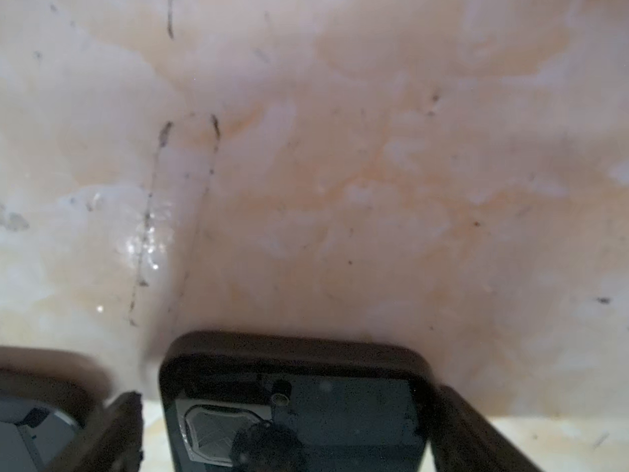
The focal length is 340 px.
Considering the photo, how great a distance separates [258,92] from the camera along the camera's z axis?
6.6 cm

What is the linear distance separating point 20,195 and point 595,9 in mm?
122

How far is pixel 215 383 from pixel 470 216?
0.072 m

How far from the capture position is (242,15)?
0.198 ft

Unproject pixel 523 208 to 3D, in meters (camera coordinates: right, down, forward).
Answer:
(0.045, -0.006, 0.078)

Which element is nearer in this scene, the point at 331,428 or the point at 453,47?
the point at 453,47

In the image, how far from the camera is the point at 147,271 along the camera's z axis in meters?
0.082

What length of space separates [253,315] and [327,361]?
22mm

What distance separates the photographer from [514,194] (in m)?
0.077

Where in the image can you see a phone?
(294, 452)

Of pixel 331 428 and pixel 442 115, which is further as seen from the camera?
pixel 331 428

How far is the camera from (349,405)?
90 millimetres

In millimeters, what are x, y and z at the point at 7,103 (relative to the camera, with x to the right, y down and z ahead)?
(-64, -26, 65)

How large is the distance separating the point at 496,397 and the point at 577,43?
0.084 m

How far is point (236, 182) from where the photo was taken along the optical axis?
7.3 cm

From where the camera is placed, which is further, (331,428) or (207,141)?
(331,428)

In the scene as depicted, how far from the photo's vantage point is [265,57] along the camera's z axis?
6.3 cm

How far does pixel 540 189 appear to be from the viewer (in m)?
0.076
